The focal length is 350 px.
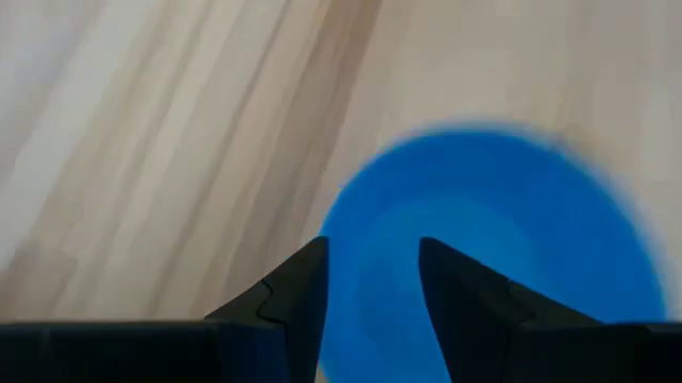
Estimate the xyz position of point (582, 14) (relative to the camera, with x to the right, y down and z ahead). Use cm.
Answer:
(14.9, -10.9, 21.2)

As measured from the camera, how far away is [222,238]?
161mm

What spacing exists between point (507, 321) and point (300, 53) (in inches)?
6.84

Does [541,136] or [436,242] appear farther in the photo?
[541,136]

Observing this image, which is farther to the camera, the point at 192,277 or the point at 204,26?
the point at 204,26

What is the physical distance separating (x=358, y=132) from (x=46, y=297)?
15.9cm

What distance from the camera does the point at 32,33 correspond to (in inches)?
7.30

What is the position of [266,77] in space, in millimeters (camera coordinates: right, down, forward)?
(-40, -61, 187)

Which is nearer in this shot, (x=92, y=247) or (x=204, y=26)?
(x=92, y=247)

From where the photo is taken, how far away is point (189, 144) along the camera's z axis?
0.17 meters

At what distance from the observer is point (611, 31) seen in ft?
0.69

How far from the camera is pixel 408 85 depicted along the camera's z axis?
19.0 cm

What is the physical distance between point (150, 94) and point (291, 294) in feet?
0.52

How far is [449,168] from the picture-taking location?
15.5 cm

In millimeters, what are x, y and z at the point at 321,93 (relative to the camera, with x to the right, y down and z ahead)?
(-10, -52, 186)

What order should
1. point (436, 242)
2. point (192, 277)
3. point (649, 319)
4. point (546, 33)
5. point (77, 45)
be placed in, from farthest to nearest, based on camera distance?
point (546, 33), point (77, 45), point (192, 277), point (649, 319), point (436, 242)

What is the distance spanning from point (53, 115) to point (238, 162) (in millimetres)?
96

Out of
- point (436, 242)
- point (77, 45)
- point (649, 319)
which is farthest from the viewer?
point (77, 45)

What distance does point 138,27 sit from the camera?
19.1cm

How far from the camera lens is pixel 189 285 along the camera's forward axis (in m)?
0.15

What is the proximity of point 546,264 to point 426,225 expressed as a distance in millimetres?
54

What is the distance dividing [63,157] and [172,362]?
0.18m

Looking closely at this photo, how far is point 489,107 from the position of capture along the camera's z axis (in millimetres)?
189
